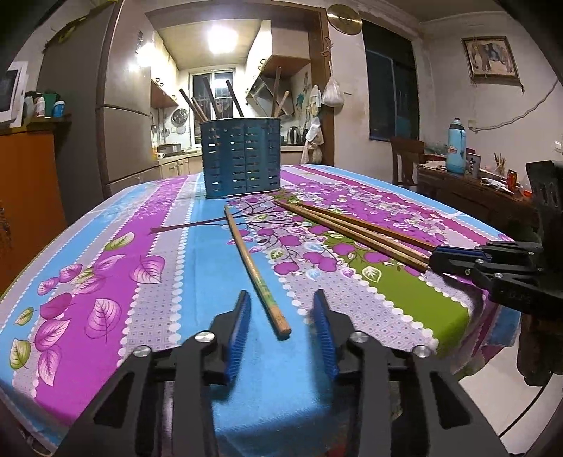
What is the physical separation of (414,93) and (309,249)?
2580mm

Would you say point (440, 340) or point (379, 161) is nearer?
point (440, 340)

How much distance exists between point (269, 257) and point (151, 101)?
3186 millimetres

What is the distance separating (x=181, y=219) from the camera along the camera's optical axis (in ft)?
0.913

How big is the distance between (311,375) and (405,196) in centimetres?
41.8

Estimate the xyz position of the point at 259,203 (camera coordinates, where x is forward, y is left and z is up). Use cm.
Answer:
(33.4, 3.3, 5.6)

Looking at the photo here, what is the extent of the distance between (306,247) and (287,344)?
0.360ft

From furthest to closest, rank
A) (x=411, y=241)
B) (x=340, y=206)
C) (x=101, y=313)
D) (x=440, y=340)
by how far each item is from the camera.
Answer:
1. (x=340, y=206)
2. (x=411, y=241)
3. (x=101, y=313)
4. (x=440, y=340)

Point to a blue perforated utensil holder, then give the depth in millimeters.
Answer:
[242, 158], 353 millimeters

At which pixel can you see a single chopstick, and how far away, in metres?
(253, 269), 0.162 metres

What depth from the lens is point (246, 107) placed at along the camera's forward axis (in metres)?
3.089

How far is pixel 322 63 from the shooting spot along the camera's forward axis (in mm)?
1278

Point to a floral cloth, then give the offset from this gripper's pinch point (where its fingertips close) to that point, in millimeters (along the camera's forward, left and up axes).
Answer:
(105, 281), offset (16, 158, -4)

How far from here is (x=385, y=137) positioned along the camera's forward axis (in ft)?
5.605

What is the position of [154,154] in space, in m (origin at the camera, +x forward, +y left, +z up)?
(2.419, 1.709, 1.147)

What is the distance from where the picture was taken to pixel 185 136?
3.005 meters

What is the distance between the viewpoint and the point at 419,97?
1628mm

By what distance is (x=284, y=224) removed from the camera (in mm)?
254

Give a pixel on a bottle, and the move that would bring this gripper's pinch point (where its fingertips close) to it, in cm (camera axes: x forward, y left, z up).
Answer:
(455, 148), offset (75.7, -104.0, 57.5)

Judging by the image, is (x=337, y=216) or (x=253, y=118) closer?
(x=337, y=216)

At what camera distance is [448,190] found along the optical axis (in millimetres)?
830
